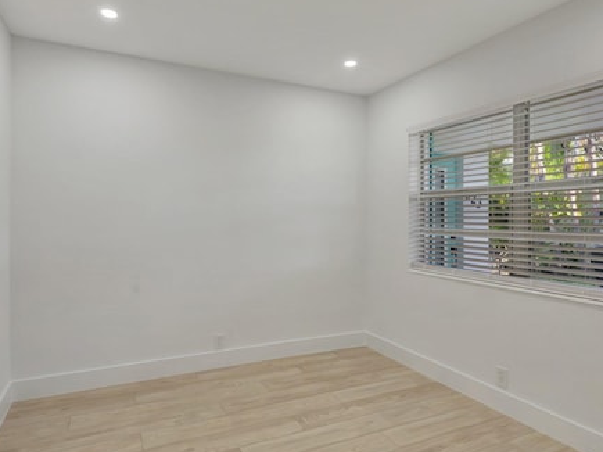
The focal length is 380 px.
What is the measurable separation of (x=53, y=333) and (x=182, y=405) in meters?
1.12

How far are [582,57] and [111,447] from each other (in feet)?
11.5

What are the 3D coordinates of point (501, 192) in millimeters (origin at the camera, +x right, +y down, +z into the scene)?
(1402, -235, 2732)

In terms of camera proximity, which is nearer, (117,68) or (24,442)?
(24,442)

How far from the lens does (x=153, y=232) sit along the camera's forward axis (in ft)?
10.3

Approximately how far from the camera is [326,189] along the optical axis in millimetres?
3895

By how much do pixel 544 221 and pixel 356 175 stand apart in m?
1.92

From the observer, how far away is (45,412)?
8.40ft

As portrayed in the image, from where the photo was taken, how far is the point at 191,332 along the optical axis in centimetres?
329

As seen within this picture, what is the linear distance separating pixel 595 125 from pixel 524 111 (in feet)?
1.46

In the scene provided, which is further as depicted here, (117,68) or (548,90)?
(117,68)

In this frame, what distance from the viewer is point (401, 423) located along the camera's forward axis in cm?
248

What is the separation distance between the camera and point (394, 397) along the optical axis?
9.35 feet

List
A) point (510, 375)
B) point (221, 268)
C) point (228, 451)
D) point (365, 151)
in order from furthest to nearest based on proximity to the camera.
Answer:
point (365, 151) → point (221, 268) → point (510, 375) → point (228, 451)

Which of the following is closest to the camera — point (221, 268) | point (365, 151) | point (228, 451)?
point (228, 451)

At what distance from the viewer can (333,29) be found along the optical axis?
268 centimetres

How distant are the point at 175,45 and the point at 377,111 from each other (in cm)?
201

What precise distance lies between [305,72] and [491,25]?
1.48 metres

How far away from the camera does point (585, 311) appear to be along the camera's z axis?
2203 millimetres

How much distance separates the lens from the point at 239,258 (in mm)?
3483

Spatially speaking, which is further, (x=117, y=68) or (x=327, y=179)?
(x=327, y=179)

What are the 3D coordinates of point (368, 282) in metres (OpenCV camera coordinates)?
(0.70, 0.60, 4.03)

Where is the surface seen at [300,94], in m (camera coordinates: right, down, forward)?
(-0.02, -1.26, 3.75)
